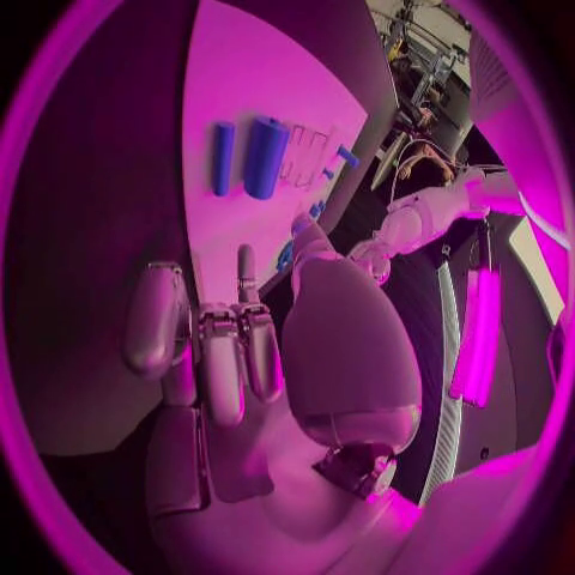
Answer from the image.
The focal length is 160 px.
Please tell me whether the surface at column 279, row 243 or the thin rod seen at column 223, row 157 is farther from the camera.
surface at column 279, row 243
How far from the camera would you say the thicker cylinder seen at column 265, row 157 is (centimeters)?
11.7
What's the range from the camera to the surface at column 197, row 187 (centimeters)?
11.5
